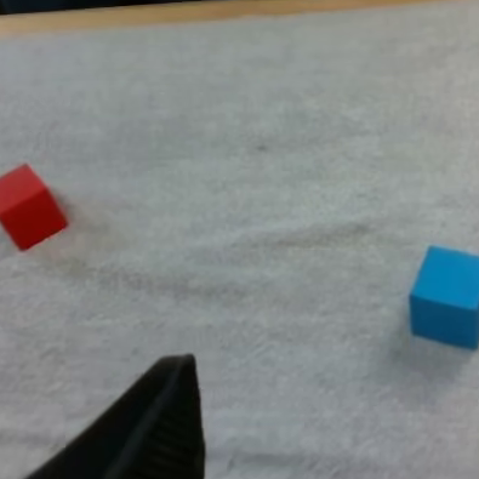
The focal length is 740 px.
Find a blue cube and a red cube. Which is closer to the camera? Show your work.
Blue cube: pixel (450, 294), depth ≈ 42.0 cm
Red cube: pixel (22, 204), depth ≈ 53.0 cm
Compare the depths: 42.0 < 53.0
Closer: blue cube
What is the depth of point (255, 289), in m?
0.490
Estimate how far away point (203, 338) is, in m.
0.469
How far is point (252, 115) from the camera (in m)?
0.617
